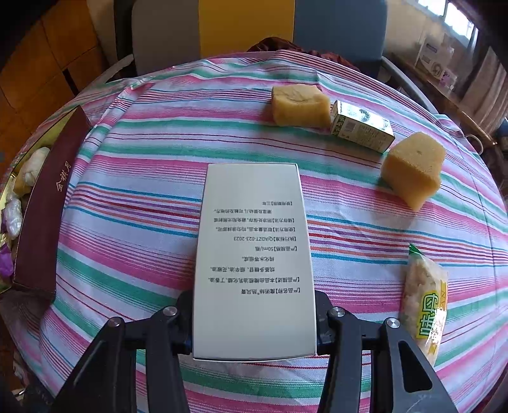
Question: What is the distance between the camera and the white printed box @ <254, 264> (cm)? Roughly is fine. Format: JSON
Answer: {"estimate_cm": 8}

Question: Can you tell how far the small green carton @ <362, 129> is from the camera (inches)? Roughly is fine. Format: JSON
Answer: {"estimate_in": 6}

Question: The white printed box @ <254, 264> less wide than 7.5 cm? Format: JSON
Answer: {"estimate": true}

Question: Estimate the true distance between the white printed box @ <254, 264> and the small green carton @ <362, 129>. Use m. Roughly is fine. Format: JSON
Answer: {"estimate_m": 0.18}

